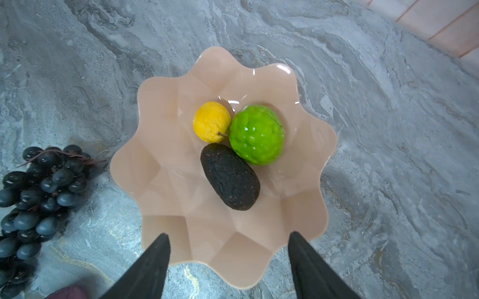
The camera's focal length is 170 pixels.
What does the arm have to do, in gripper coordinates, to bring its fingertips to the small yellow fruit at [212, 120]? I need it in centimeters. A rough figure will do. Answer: left: 2, up: 2 and forward: 13
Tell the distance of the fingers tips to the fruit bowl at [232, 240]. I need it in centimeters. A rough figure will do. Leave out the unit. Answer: 12
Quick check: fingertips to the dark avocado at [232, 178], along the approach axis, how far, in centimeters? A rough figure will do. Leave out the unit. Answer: 9
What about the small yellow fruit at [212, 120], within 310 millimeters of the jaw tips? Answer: yes
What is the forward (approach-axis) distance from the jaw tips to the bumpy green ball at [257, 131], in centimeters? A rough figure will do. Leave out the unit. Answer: 11
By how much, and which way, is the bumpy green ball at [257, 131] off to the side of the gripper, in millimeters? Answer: right: 33
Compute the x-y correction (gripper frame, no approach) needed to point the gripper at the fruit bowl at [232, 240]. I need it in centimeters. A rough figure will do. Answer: right: 1 and down: 9
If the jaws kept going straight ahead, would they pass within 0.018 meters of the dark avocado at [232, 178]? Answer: no
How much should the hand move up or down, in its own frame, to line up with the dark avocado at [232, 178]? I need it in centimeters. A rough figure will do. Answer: down: 3
